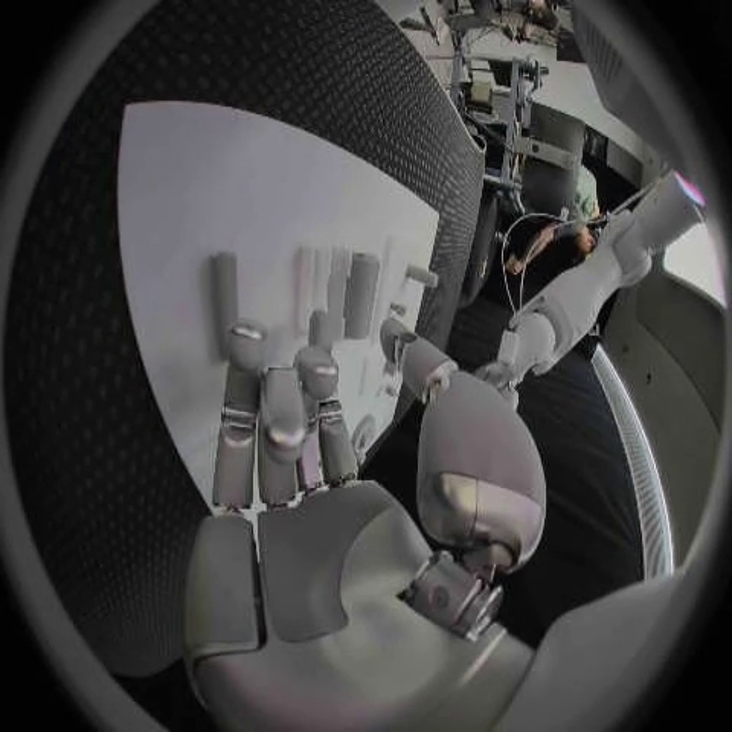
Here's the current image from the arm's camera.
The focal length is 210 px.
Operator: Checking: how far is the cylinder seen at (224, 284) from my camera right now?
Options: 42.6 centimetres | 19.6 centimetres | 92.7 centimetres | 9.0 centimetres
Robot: 9.0 centimetres
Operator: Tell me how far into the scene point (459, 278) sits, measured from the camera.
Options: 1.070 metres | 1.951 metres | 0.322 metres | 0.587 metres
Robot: 0.587 metres
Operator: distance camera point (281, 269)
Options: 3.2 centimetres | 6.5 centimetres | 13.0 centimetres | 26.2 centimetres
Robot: 13.0 centimetres
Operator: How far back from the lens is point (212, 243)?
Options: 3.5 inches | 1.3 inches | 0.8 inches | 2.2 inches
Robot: 3.5 inches
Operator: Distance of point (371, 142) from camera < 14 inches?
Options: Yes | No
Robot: Yes
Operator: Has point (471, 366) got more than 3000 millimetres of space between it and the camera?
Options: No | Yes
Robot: No
